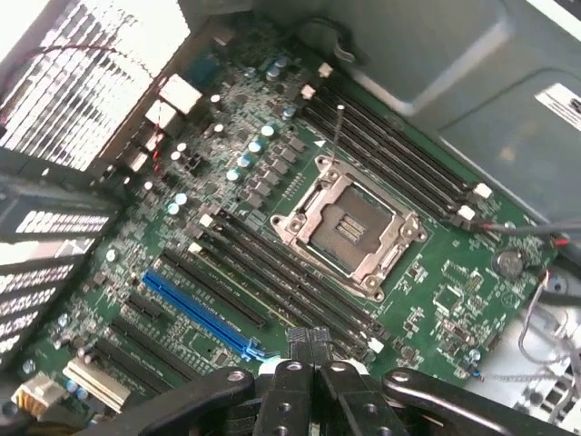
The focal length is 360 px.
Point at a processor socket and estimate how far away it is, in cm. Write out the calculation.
Position in the image: (348, 227)
Edges: (304, 195), (396, 261)
Size in pixels = √((396 - 304)² + (261 - 195)²) = 113 px
Real size ≈ 8.3 cm
Distance = focal length · real size / size in pixels = 360 · 8.3 / 113 = 26.4 cm
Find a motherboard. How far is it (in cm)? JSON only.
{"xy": [297, 206], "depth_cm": 26.3}
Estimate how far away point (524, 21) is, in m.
0.141
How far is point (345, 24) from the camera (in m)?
0.226
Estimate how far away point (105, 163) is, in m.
0.239
